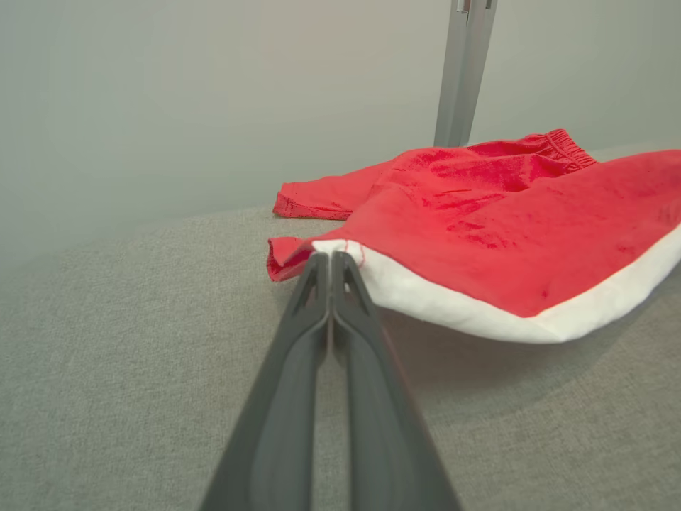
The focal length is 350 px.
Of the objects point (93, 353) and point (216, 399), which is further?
point (93, 353)

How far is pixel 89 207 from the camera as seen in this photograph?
57.7 centimetres

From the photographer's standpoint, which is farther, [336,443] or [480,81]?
[480,81]

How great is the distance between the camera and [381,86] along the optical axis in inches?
21.88

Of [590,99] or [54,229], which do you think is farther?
[590,99]

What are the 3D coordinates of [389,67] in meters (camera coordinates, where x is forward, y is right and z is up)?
(0.539, 0.076, 0.298)

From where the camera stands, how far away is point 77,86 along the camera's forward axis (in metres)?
0.453

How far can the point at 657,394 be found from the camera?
7.39 inches

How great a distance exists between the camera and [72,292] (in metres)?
0.270

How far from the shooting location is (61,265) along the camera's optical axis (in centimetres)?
30.1

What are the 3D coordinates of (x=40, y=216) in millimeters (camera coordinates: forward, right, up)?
(566, -532, 68)

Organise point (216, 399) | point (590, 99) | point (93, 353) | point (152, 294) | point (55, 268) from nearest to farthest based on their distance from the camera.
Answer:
point (216, 399) → point (93, 353) → point (152, 294) → point (55, 268) → point (590, 99)

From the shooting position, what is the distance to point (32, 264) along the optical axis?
0.316 meters

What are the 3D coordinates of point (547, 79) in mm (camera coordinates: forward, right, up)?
(616, 368, 313)

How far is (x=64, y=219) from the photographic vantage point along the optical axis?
580mm

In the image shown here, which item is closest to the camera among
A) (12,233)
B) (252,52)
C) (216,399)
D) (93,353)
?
(216,399)

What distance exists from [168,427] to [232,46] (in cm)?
48.8

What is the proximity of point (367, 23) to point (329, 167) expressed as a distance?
0.233 metres

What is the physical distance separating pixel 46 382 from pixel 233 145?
0.446m

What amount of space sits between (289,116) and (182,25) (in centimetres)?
19.3

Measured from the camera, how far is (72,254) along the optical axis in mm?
315

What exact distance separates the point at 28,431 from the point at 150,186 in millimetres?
476

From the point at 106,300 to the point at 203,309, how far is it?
0.087 m
